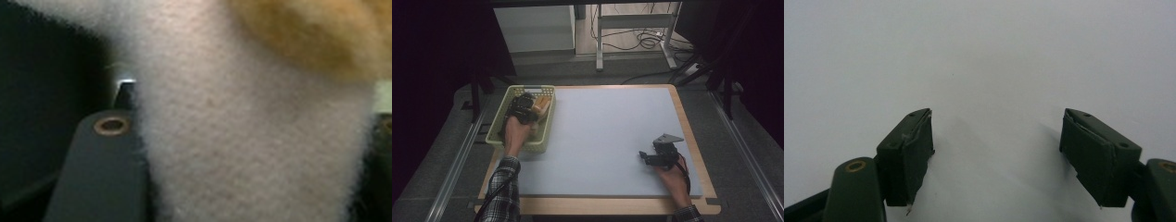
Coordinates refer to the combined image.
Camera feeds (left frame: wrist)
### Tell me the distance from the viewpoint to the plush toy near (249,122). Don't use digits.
sixty-seven millimetres

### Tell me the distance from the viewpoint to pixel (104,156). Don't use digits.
seventy-four millimetres

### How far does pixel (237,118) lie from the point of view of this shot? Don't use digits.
sixty-seven millimetres

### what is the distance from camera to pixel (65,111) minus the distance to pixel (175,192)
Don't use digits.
forty-four millimetres

